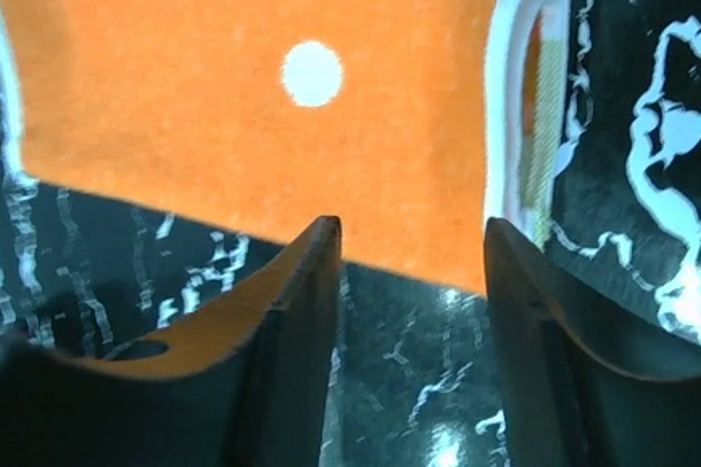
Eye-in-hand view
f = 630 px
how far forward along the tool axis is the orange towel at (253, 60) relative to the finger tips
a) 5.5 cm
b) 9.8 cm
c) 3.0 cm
b
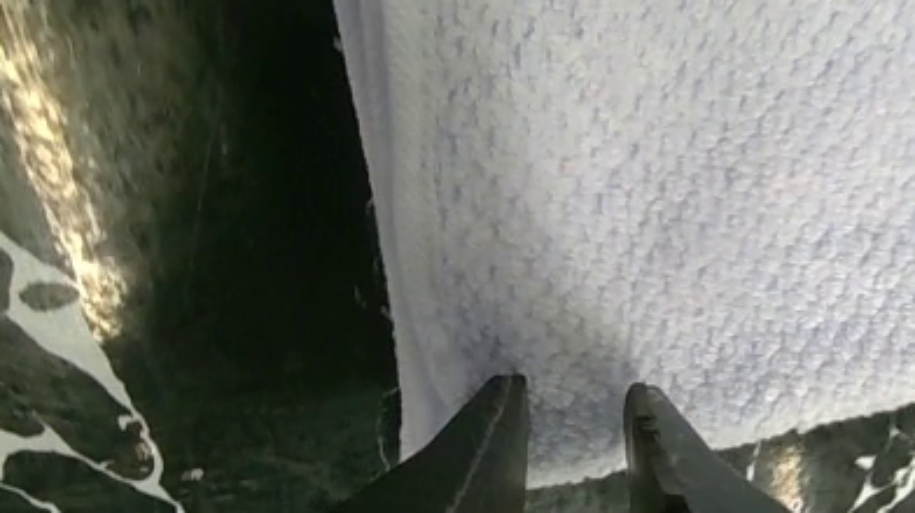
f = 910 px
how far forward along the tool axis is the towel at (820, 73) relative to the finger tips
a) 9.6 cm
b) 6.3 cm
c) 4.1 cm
c
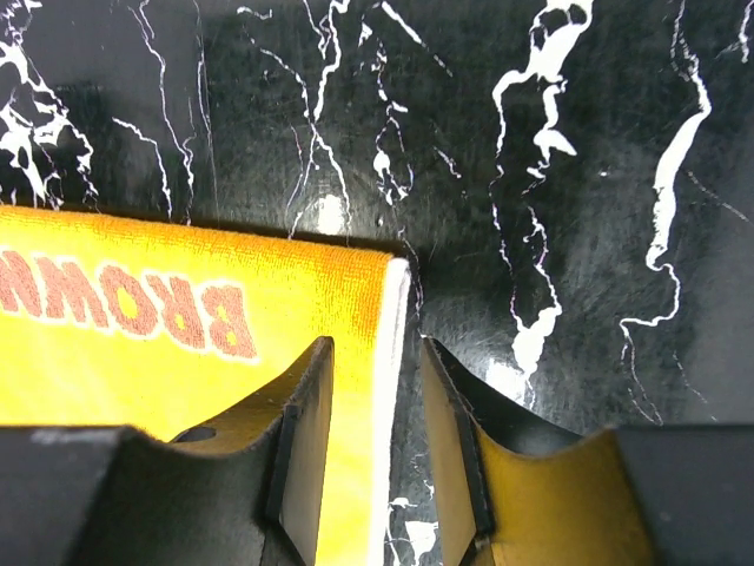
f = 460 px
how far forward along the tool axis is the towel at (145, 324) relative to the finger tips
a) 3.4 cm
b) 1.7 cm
a
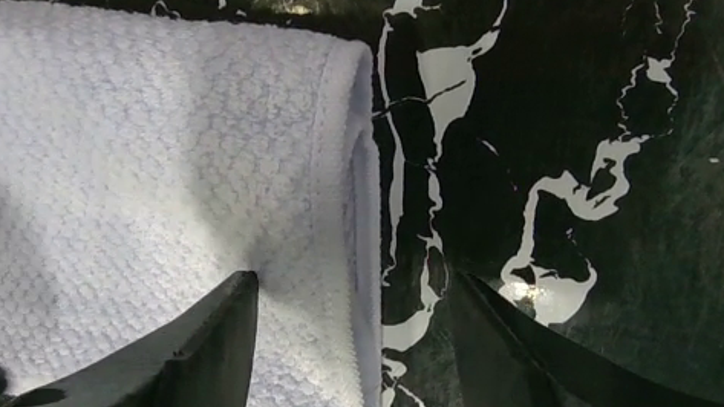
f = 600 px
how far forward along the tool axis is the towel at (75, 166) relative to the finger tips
2.6 cm
